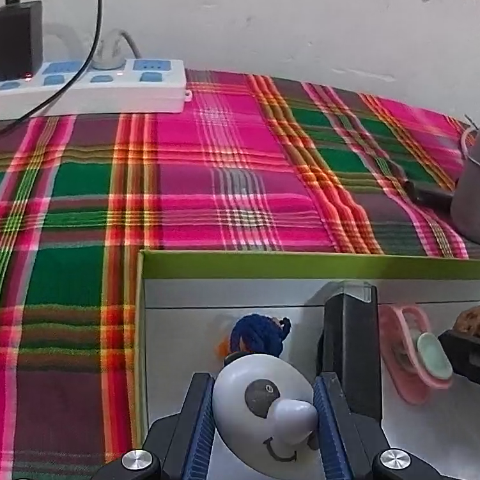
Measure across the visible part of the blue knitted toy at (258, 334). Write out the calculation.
Actual size ≈ 2.2 cm
Edges: (231, 332), (286, 337)
Size in pixels = √((286 - 231)² + (337 - 332)²) = 55 px
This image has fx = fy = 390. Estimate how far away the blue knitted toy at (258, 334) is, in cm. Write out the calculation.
Depth = focal length × actual size / size in pixels = 390 × 2.2 / 55 = 15.6 cm
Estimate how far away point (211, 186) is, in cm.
23.3
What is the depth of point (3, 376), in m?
0.129
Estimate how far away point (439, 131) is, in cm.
42.1
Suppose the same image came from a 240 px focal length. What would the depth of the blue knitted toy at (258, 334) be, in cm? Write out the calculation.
Depth = focal length × actual size / size in pixels = 240 × 2.2 / 55 = 9.6 cm
